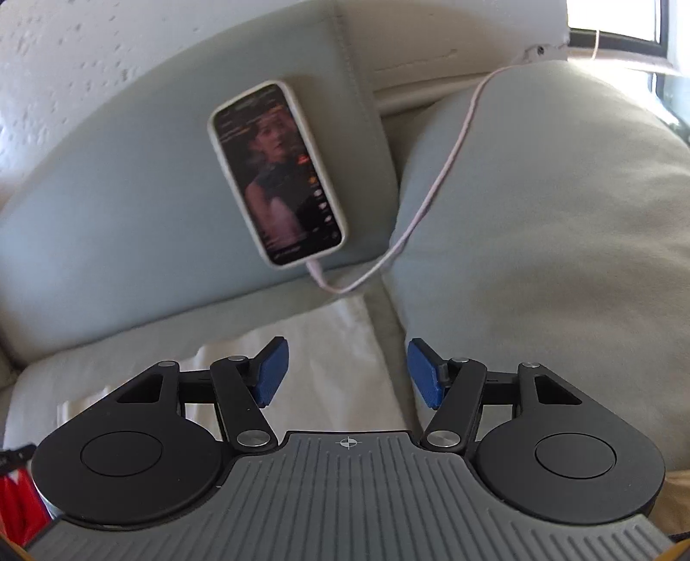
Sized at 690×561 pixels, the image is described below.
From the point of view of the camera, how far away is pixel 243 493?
42 mm

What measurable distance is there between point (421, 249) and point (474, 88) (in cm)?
18.9

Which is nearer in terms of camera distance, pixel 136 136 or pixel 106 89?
pixel 136 136

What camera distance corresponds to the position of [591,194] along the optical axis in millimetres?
161

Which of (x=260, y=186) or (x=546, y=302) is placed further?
(x=260, y=186)

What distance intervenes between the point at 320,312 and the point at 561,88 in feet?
1.017

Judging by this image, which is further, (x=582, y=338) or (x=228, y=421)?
(x=582, y=338)

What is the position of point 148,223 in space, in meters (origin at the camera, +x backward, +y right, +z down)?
(-0.294, -0.222, -0.055)

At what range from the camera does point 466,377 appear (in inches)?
3.28

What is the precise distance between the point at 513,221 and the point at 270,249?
0.677ft

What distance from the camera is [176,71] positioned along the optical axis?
0.231 metres

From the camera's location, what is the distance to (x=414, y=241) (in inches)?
10.13

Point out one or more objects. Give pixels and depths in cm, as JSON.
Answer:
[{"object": "pillow", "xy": [561, 237], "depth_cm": 16.5}, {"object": "back cushion", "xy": [130, 194], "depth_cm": 28.0}, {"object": "phone", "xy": [278, 173], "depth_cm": 26.3}]

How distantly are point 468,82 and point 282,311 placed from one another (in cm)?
36.4

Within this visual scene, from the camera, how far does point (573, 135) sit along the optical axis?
0.186m

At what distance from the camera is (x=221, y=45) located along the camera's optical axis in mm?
224

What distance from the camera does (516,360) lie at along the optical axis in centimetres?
15.9

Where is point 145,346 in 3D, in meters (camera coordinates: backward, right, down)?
(-0.315, -0.244, 0.086)
